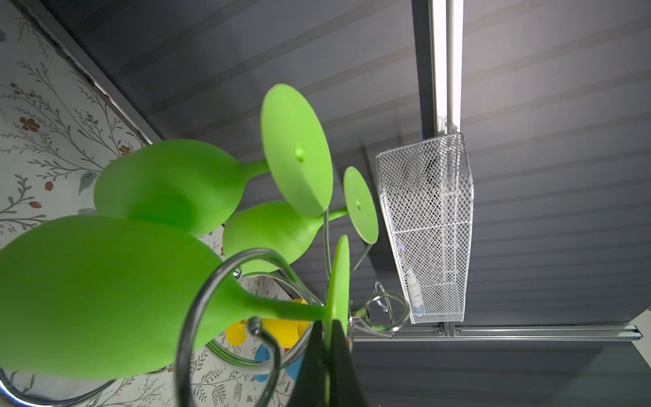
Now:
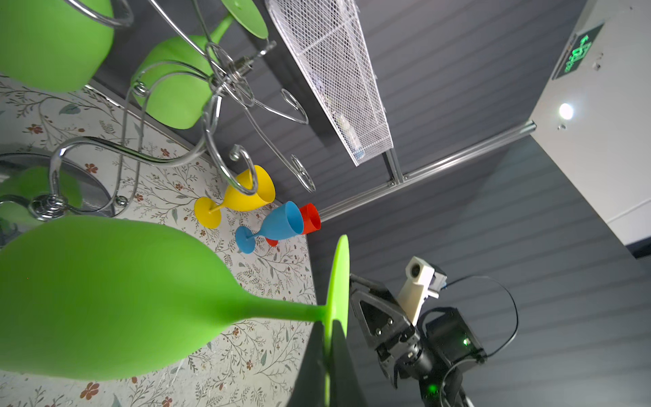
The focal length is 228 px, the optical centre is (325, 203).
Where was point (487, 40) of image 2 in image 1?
[593, 243]
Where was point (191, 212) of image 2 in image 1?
hidden
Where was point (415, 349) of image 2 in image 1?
out of view
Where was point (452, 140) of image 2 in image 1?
[524, 313]
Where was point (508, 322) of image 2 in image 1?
out of view
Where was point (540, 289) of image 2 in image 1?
out of view
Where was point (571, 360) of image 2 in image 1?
out of view
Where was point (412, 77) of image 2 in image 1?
[494, 250]
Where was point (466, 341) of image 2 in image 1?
out of view
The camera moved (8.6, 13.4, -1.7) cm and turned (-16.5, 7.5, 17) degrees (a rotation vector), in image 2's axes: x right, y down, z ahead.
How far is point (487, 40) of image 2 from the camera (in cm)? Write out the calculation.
Same point in image 1: (593, 243)
Lens distortion: small, but non-square pixels can throw off triangulation
Estimated depth ≈ 52.6 cm
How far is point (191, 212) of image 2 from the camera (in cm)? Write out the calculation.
Same point in image 1: hidden, so can't triangulate
Estimated depth ≈ 50.6 cm
